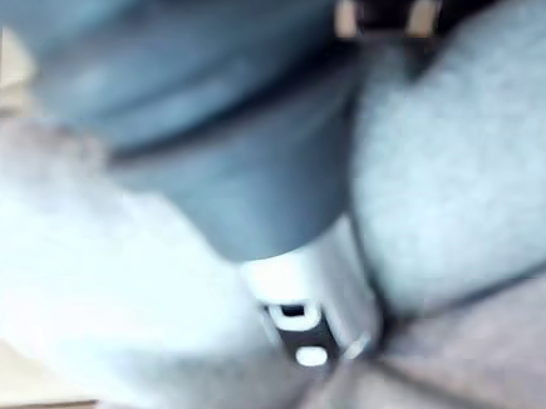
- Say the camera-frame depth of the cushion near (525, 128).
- 5.9 centimeters
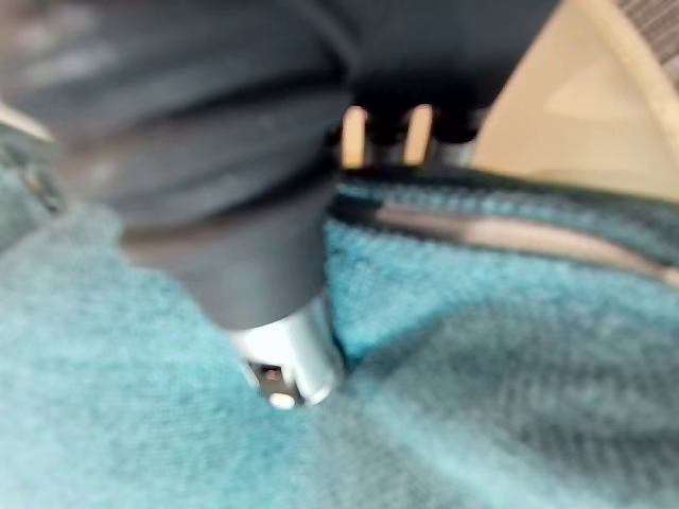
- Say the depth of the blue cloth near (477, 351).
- 6.8 centimeters
